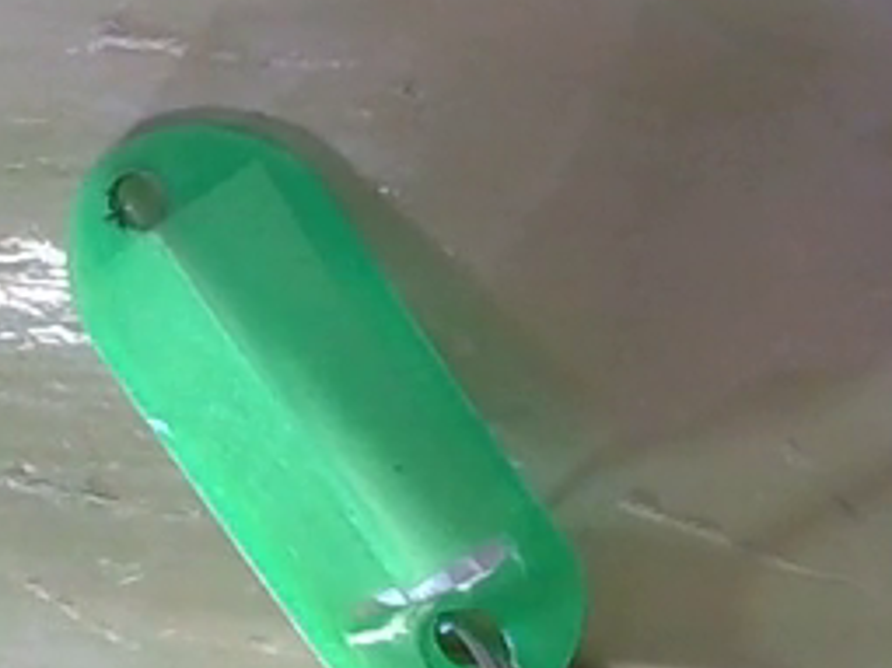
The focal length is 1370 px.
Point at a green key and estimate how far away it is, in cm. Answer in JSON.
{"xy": [327, 431], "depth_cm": 9.3}
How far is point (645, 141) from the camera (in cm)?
8.9
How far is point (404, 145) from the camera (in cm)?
9.2
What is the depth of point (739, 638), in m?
0.10
